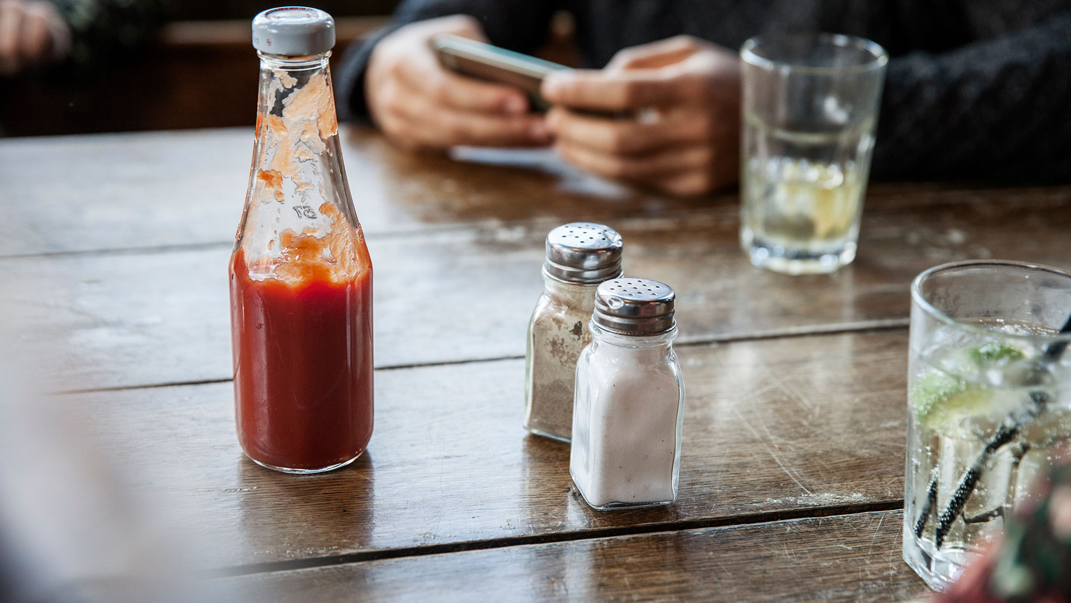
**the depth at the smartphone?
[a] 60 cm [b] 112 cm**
b

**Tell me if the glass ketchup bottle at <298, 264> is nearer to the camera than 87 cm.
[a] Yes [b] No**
a

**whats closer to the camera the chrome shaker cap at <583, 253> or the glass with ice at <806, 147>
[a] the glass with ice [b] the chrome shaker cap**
b

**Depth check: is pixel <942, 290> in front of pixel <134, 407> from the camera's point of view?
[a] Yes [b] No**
a

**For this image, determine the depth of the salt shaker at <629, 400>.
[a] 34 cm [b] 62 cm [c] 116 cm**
b

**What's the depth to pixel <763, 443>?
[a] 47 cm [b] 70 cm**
b

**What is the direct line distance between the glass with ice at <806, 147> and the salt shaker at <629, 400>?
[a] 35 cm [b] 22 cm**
a

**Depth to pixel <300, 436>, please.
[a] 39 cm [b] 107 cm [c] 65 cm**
c

